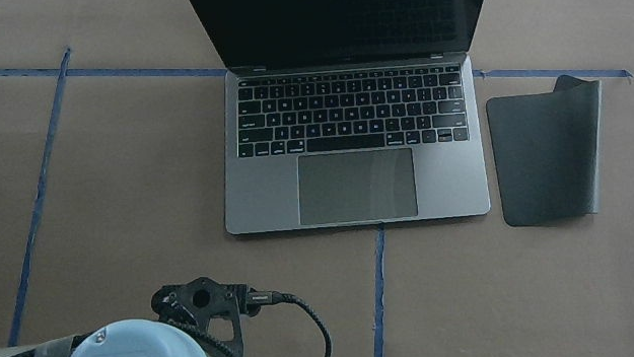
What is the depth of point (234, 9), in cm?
89.9
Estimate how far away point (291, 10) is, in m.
0.905
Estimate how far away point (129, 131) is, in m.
0.865
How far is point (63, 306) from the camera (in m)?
0.792
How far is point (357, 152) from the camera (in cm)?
85.3
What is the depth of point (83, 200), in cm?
83.0
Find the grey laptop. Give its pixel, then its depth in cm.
(376, 75), 88.8 cm
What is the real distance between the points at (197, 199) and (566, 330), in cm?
44.9
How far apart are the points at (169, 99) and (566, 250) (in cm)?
51.5
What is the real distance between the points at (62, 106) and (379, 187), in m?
0.408
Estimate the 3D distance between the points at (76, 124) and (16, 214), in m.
0.126
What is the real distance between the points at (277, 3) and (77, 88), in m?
0.271
